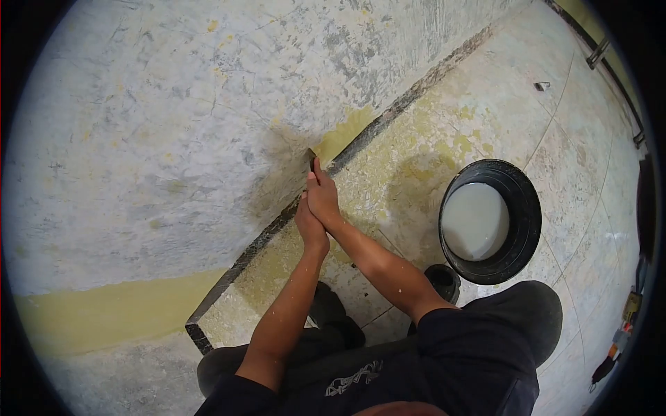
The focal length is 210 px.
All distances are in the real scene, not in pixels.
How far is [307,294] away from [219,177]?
0.267m

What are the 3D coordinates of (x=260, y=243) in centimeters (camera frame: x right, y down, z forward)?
(-23.2, 12.0, 69.4)

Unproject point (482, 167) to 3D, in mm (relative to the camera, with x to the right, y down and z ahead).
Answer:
(301, -82, 332)

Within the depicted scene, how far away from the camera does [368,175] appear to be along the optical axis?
62.7cm

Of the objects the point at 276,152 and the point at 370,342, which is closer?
the point at 276,152

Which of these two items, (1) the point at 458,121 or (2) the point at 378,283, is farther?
(1) the point at 458,121

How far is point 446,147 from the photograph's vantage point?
0.549 m

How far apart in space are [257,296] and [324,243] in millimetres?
519

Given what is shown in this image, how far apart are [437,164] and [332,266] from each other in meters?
0.447

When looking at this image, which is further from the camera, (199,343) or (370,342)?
(199,343)

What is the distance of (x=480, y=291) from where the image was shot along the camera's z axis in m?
0.482

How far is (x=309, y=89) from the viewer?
0.307m

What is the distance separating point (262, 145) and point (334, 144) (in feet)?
0.690

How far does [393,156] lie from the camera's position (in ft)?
1.973

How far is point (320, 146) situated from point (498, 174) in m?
0.407

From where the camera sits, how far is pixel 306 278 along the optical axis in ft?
1.252

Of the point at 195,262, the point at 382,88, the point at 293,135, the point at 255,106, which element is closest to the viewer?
the point at 255,106

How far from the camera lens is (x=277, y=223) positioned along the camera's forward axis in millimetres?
659

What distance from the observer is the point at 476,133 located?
51.2cm

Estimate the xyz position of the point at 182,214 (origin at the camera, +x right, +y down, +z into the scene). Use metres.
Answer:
(-0.272, 0.010, 0.330)

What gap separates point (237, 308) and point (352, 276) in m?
0.544

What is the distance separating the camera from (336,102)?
14.72 inches

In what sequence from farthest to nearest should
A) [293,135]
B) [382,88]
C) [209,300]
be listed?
[209,300] > [382,88] > [293,135]
